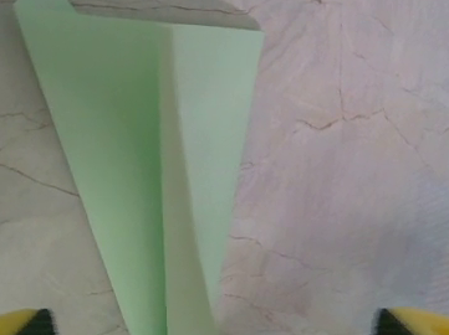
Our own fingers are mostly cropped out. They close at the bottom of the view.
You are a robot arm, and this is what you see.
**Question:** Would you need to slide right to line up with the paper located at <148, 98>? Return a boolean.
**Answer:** False

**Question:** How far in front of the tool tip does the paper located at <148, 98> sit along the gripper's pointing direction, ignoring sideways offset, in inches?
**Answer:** 2.2 inches

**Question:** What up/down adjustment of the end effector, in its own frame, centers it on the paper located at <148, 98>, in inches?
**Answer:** 1.1 inches up

